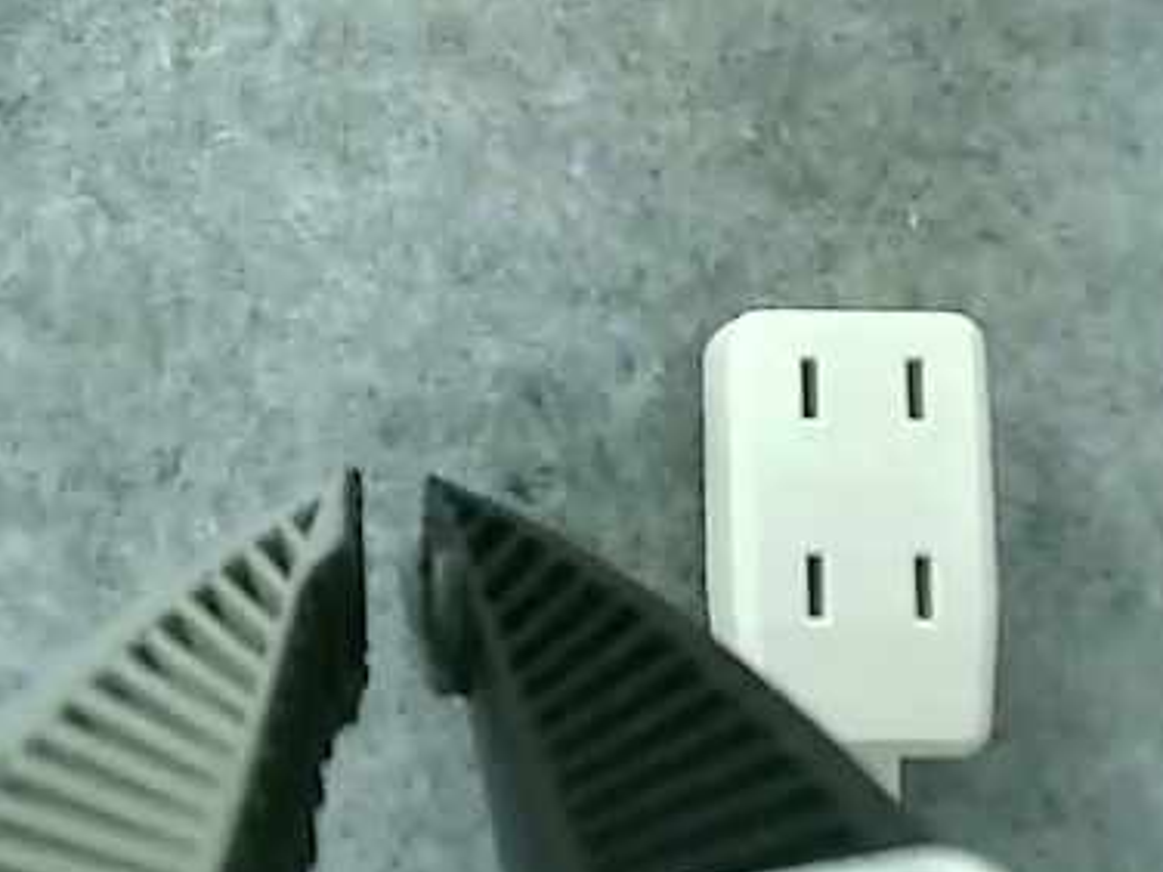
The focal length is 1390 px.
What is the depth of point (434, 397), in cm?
17.9
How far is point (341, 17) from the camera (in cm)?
19.4
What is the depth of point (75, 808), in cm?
8.5
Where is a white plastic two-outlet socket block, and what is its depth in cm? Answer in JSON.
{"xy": [842, 415], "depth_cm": 16.0}
